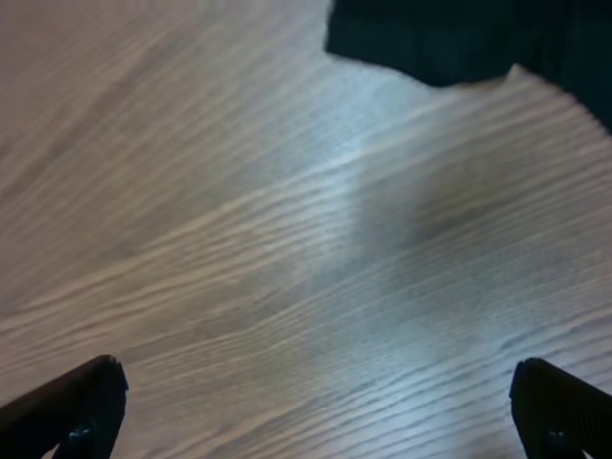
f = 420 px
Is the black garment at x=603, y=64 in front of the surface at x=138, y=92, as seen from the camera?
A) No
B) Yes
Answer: B
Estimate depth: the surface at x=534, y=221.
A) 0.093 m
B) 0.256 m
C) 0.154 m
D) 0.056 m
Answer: B
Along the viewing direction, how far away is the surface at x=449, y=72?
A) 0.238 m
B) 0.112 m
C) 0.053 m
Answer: A
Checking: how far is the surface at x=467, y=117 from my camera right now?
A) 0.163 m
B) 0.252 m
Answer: B
